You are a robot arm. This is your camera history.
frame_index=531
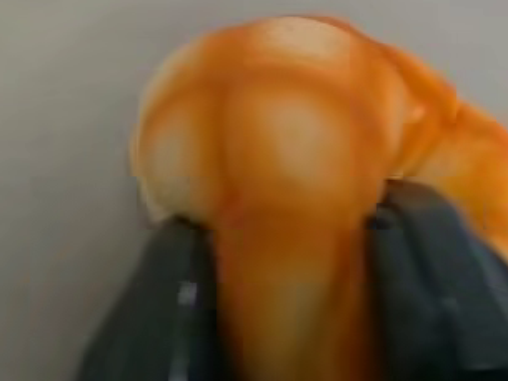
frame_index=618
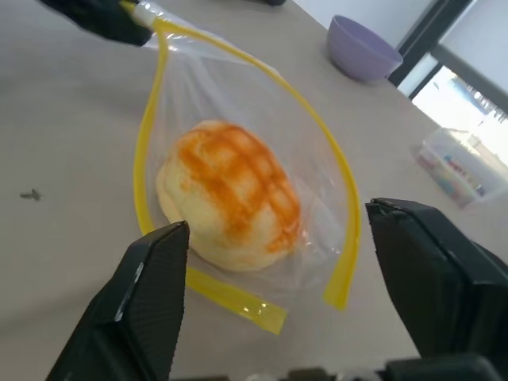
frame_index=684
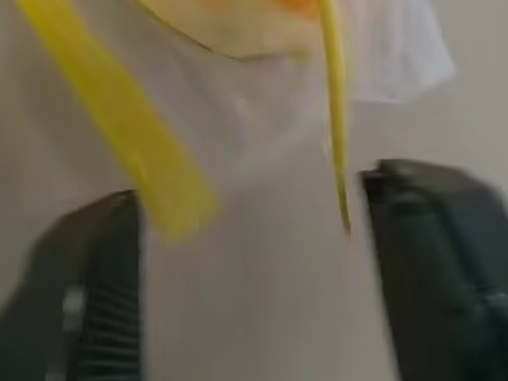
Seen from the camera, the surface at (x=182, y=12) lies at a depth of 5.3 in.
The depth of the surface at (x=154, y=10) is 5.3 in.
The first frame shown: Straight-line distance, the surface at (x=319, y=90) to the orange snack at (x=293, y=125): 0.3 in.
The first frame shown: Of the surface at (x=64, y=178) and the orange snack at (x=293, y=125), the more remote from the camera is the surface at (x=64, y=178).
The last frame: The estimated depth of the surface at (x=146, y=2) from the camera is 5.3 in.
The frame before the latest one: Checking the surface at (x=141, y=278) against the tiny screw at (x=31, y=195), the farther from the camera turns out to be the tiny screw at (x=31, y=195).
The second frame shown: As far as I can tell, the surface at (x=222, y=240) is 6.1 in from the camera.
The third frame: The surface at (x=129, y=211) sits 3.8 in from the camera.
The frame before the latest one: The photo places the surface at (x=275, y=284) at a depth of 7.3 in.
